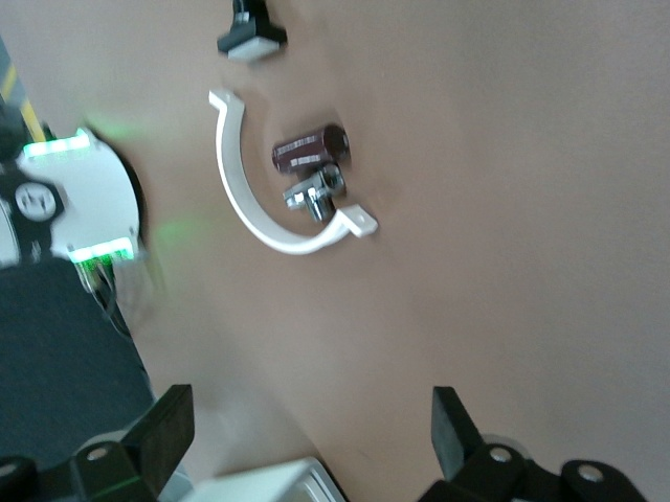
Question: Picture a shutter sliding down over the image from the top. Which gets covered first: the dark cylinder at 310,149 or the black clip at 250,31?
[1] the dark cylinder
[2] the black clip
Answer: [2]

Question: From the camera's perspective, should a hand pushing the black clip at 250,31 sideways toward the gripper start on its right or left side?
[1] right
[2] left
Answer: [2]

Question: In a top-to-bottom list of what's in the photo, would the dark cylinder at 310,149 be placed after the black clip at 250,31?
[1] no
[2] yes
Answer: [2]

